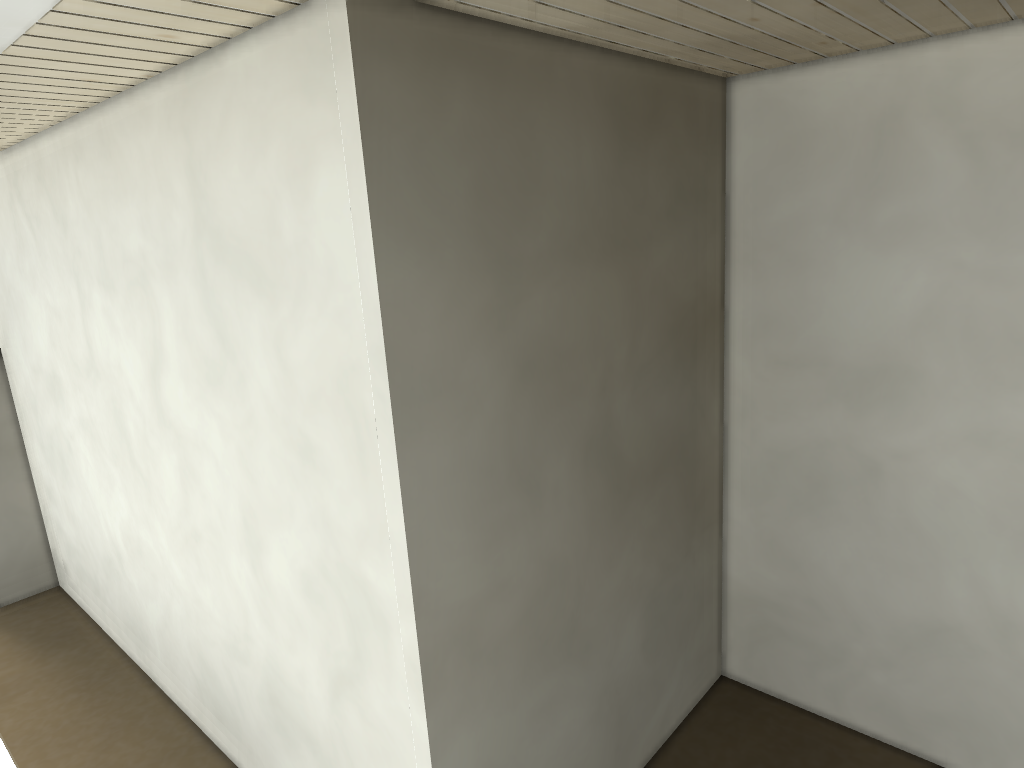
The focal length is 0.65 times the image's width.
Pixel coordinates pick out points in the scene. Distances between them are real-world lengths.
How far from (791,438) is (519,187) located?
1.45 meters

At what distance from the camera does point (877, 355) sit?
7.121ft

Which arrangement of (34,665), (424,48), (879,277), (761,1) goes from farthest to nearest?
1. (34,665)
2. (879,277)
3. (761,1)
4. (424,48)

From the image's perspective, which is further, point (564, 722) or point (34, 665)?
point (34, 665)

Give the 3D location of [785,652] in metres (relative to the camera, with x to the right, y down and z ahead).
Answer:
(1.068, 1.048, 2.624)

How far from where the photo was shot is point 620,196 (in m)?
1.90

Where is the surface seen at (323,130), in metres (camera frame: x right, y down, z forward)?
(-0.370, -0.498, 1.320)

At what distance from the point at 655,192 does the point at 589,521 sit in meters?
1.01

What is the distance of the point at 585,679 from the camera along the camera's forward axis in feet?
6.70

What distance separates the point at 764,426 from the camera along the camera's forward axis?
2478 mm

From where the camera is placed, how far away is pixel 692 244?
2.25 meters

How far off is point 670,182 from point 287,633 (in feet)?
5.85

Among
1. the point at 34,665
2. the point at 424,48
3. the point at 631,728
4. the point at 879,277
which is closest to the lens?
the point at 424,48

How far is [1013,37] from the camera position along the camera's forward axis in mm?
1780

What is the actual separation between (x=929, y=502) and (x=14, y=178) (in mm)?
3676

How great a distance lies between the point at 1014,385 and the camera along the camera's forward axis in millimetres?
1945

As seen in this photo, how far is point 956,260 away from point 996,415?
474 mm

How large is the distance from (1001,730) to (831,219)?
5.704ft

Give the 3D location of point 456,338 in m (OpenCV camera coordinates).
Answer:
(-0.123, -0.101, 1.486)

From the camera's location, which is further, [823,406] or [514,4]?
[823,406]

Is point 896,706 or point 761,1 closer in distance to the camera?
point 761,1

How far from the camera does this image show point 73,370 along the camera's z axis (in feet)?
9.27

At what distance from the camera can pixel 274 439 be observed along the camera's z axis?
174.5cm
